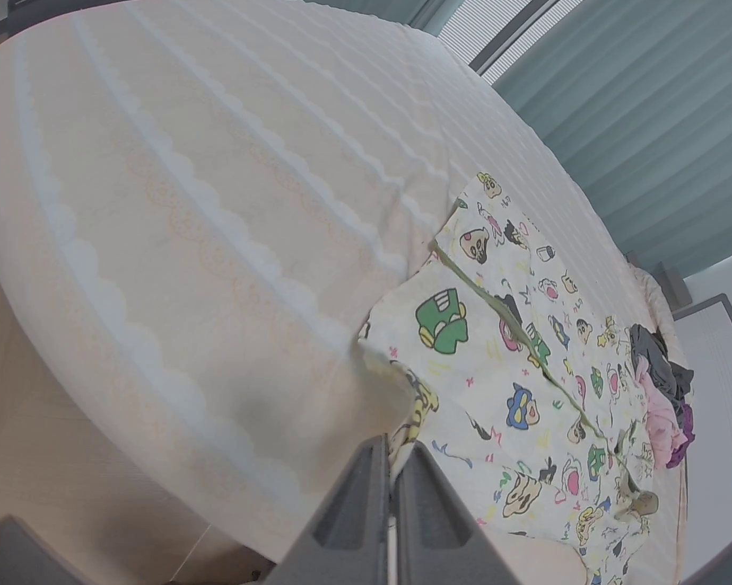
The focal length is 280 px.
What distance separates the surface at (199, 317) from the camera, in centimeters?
approx. 12.9 centimeters
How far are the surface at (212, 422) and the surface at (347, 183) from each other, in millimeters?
approx. 195 millimeters
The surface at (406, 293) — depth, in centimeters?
approx. 19.3 centimeters
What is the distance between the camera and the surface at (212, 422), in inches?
approx. 4.5 inches
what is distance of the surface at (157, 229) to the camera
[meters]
approx. 0.133 meters
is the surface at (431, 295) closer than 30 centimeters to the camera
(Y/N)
Y
